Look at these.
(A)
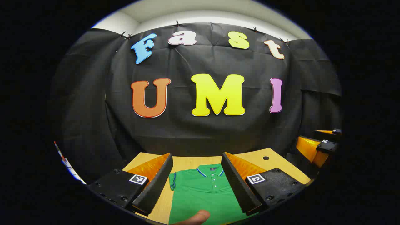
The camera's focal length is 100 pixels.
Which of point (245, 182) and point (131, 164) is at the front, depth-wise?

point (245, 182)

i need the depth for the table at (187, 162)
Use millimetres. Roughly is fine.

579

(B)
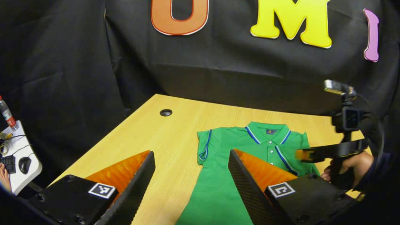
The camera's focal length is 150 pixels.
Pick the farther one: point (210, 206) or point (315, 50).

point (315, 50)

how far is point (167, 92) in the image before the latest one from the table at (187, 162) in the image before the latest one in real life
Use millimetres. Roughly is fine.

535

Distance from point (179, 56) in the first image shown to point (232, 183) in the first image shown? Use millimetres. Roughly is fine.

794

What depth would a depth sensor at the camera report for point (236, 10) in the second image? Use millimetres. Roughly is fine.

442

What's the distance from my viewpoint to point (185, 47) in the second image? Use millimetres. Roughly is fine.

575

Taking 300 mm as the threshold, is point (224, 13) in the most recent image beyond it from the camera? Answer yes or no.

yes

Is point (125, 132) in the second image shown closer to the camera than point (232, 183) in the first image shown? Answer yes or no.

no

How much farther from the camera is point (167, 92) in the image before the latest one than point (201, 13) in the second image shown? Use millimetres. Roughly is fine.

133

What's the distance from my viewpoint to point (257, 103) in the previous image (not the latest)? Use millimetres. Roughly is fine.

606

